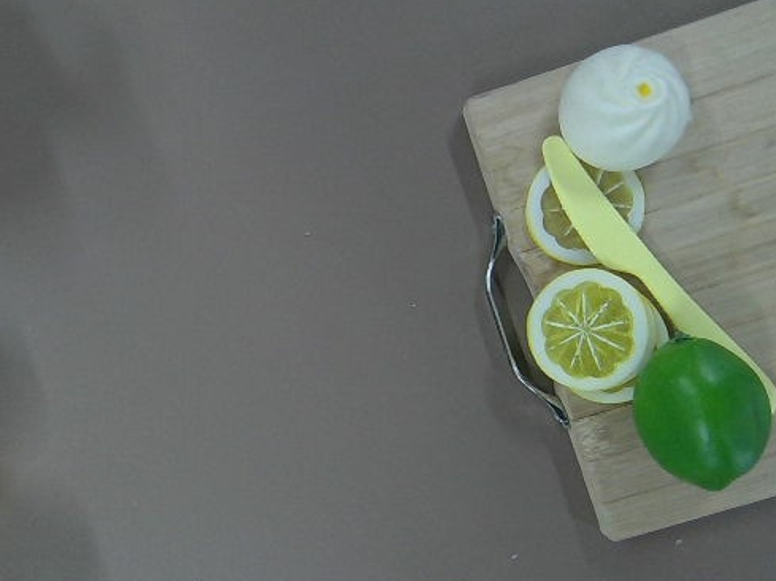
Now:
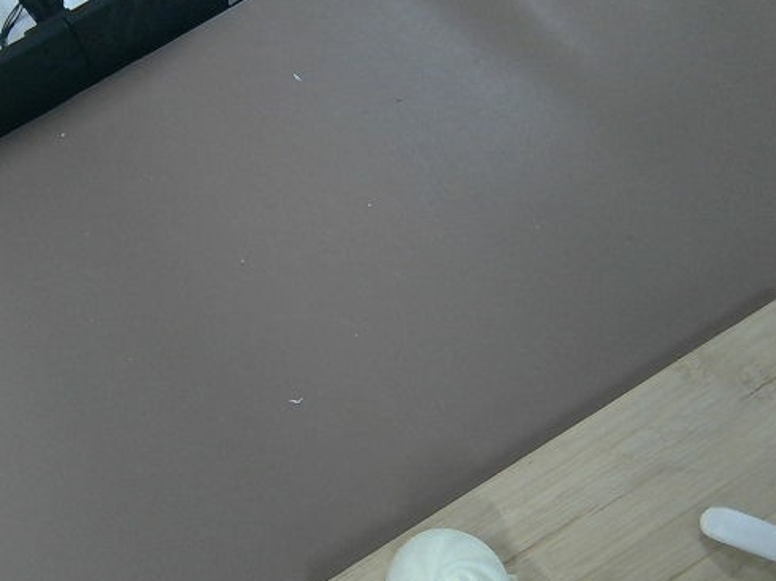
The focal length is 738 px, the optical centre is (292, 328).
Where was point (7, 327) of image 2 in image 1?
out of view
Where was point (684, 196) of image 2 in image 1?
out of view
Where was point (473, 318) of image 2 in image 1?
out of view
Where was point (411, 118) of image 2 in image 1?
out of view
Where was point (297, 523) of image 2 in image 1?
[474, 37]
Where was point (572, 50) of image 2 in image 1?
out of view
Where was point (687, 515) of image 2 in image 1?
out of view
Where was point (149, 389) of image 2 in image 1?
out of view
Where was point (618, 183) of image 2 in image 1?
out of view
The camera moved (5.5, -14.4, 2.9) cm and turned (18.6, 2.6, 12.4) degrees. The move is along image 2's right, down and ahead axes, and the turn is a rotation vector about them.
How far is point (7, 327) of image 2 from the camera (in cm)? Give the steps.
Same point in image 1: out of view, so can't triangulate
Estimated depth ≈ 45.7 cm
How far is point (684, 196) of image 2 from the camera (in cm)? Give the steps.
Same point in image 1: out of view, so can't triangulate
Estimated depth ≈ 44.2 cm
